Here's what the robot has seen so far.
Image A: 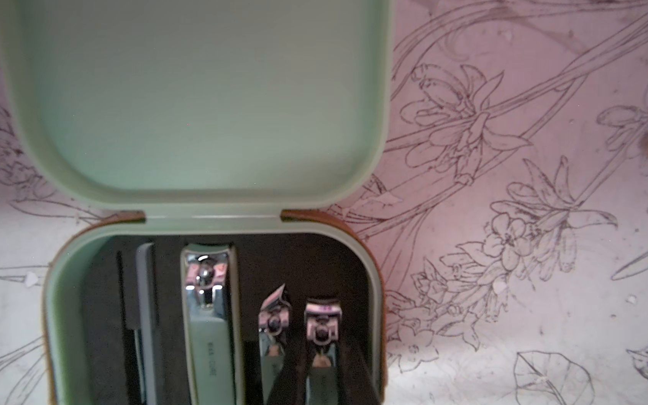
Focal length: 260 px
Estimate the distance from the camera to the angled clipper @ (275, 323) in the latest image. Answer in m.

0.094

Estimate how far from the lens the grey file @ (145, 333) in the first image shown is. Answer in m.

0.092

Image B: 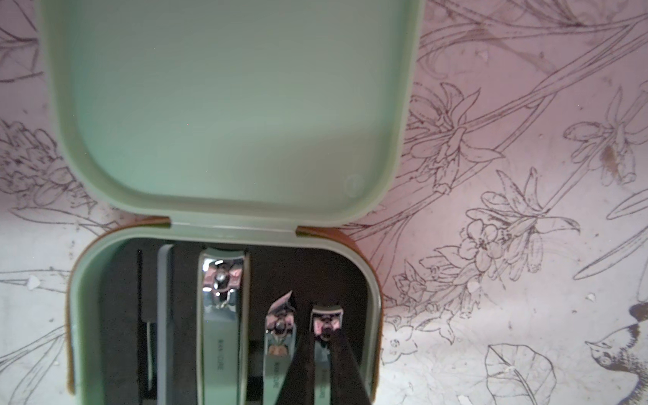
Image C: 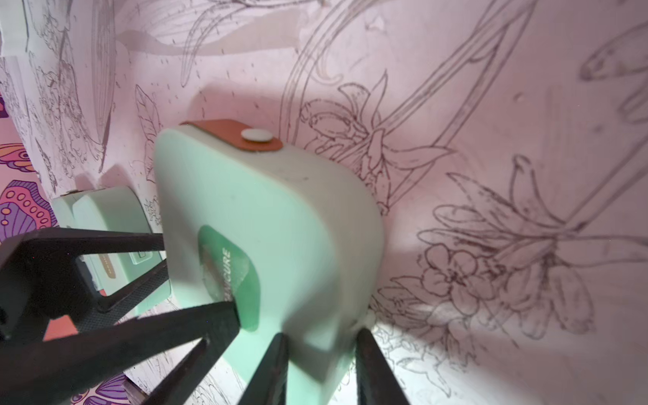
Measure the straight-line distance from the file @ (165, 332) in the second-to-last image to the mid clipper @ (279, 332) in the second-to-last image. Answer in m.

0.042

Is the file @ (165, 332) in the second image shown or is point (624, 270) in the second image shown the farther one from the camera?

point (624, 270) in the second image shown

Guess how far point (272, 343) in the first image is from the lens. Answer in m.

0.094

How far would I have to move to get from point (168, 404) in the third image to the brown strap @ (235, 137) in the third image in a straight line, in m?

0.096

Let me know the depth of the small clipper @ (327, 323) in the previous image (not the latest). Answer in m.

0.098

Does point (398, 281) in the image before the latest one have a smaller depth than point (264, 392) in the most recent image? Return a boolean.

False

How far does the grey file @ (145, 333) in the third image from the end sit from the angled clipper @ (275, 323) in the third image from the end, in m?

0.046

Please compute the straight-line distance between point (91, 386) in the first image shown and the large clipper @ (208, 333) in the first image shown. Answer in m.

0.047

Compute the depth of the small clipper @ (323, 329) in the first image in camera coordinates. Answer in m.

0.092

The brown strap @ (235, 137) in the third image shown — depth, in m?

0.097

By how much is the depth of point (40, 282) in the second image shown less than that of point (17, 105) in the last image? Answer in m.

0.321

